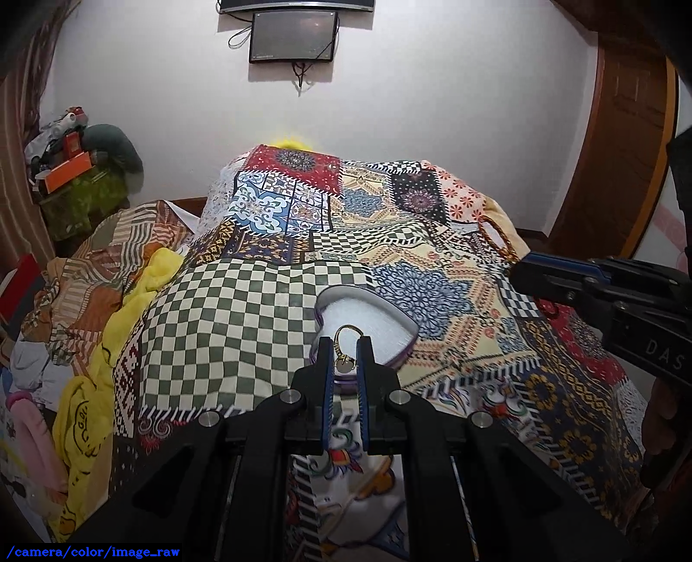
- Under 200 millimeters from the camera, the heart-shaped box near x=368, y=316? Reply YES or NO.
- NO.
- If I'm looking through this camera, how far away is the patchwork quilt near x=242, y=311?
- 248 millimeters.
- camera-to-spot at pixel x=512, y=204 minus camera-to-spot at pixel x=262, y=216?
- 1189 millimeters.
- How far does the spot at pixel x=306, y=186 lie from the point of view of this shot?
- 574 millimeters.
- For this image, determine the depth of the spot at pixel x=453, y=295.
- 300 millimeters.
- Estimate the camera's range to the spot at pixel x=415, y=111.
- 1186 millimeters.
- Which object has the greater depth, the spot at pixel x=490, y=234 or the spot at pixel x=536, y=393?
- The spot at pixel x=490, y=234.
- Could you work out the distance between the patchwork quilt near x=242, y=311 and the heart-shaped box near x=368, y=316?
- 124 millimeters.
